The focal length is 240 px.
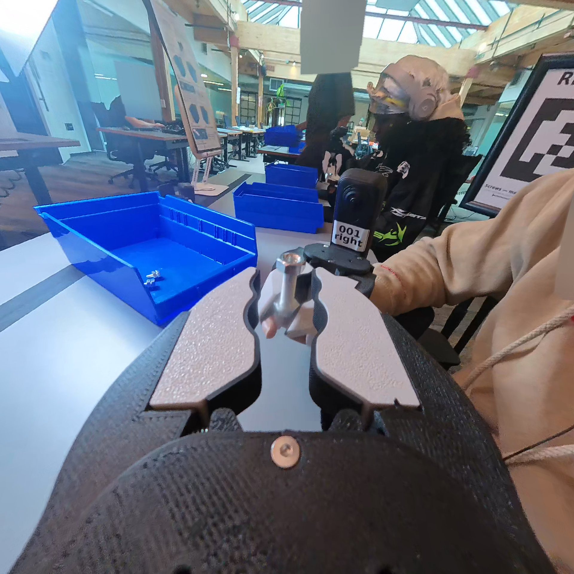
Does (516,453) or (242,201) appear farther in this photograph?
(242,201)

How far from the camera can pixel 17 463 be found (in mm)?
198

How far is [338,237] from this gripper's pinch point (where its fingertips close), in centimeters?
14.9

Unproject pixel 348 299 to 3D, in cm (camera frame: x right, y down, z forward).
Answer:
(2.6, 0.5, 10.2)

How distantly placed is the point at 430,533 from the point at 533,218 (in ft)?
1.267

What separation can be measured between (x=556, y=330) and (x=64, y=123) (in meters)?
6.707

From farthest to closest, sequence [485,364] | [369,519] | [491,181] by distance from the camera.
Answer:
[491,181]
[485,364]
[369,519]

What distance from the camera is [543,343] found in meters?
0.225

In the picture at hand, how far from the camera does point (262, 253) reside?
56.9cm

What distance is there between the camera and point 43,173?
11.624 ft

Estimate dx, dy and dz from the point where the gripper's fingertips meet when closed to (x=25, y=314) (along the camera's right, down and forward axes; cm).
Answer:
(-36.0, 4.6, 18.7)

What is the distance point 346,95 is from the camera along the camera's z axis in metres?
1.318

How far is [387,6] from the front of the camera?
3479mm

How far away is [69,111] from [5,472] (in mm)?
6674

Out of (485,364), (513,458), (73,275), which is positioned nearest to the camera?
(513,458)

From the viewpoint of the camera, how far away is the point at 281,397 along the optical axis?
0.273 m

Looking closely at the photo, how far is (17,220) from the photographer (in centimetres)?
218.4

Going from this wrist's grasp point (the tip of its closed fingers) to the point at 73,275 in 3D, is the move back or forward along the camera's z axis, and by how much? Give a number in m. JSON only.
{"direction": "forward", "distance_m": 0.273}

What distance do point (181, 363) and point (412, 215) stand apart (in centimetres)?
96.6

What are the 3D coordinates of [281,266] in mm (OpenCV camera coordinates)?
(-4, -13, 153)

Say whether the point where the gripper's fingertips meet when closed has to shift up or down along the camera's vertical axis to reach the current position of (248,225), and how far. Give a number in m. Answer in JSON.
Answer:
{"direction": "up", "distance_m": 0.101}

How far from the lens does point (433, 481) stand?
0.151ft

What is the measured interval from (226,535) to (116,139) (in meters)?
4.087

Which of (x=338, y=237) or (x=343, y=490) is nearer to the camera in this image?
(x=343, y=490)

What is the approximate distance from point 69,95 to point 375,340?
691.8 centimetres

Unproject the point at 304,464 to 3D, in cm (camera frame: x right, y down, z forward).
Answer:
(0.4, 3.5, 4.8)

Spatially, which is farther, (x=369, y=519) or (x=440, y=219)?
(x=440, y=219)
